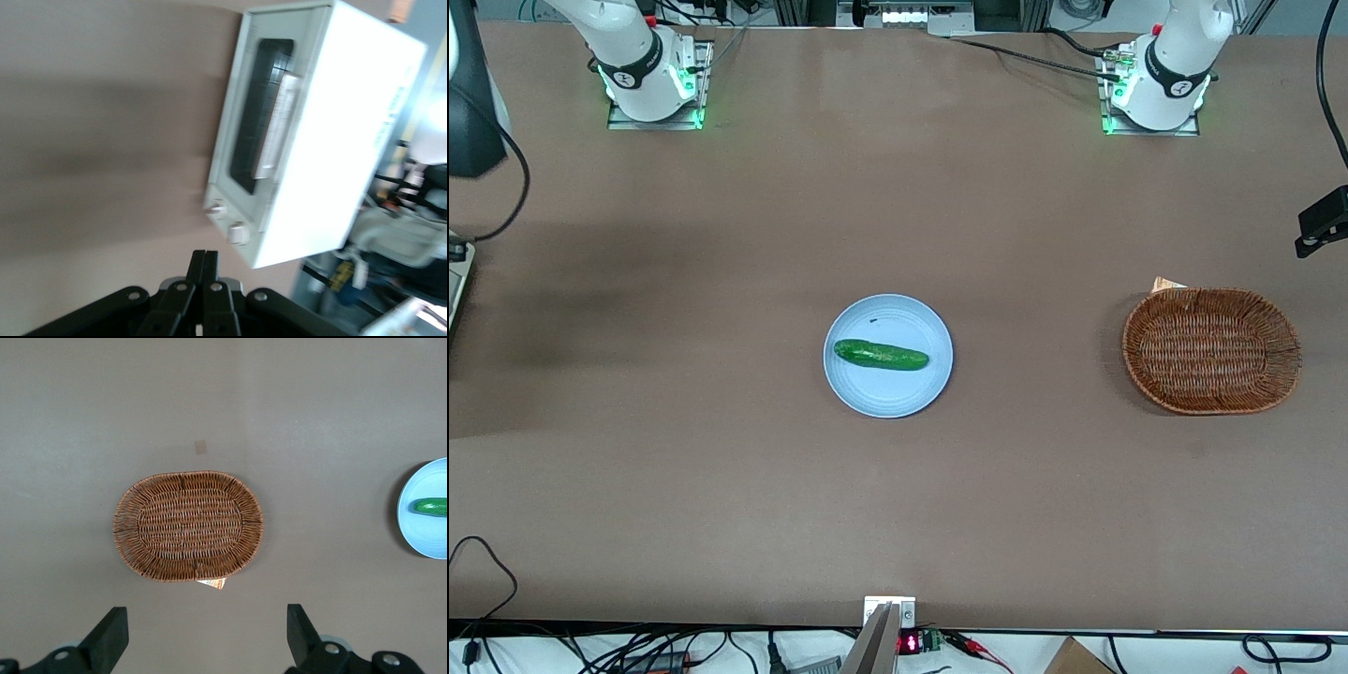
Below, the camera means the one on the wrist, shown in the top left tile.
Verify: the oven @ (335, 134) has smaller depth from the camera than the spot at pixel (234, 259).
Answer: yes
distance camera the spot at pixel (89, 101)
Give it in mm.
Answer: ~386 mm
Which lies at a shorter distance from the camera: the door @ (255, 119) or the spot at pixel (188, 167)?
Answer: the door @ (255, 119)
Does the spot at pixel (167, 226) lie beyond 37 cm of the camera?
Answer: yes
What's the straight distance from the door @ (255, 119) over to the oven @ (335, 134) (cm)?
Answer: ~11.7 cm
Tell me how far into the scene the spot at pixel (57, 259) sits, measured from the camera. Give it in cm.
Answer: ~45.7 cm
